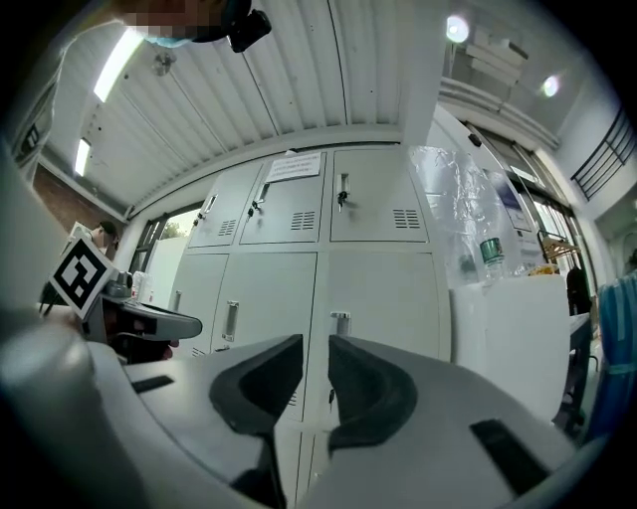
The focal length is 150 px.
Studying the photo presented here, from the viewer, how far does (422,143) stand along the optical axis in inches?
39.79

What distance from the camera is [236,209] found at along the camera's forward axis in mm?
496

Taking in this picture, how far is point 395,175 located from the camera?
1.383 feet

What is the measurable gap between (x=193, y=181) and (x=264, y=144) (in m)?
1.170

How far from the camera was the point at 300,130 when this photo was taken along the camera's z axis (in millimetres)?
1215

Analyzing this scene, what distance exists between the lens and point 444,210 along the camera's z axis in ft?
1.271

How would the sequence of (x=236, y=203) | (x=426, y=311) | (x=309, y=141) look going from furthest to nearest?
(x=309, y=141)
(x=236, y=203)
(x=426, y=311)

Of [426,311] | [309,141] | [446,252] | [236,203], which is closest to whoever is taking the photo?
[426,311]

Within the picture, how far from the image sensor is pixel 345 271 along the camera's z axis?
1.121 feet

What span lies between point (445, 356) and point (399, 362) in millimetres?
323

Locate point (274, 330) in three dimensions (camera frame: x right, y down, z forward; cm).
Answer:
(-10.4, 16.9, 32.2)

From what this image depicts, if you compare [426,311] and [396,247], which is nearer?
[426,311]

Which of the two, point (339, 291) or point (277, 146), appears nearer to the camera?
point (339, 291)

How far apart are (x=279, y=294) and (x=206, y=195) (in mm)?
2170

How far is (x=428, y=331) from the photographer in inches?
10.19

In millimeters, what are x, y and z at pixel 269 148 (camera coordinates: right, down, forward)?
(-491, -1077, 1250)

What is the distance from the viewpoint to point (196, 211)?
5.819ft

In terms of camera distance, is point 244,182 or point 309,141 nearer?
point 244,182

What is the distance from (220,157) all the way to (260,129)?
24.00 inches

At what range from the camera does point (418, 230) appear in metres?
0.342

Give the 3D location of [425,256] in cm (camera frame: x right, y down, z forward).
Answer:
(25.4, -0.2, 31.6)

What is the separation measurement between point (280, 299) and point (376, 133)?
1530 mm
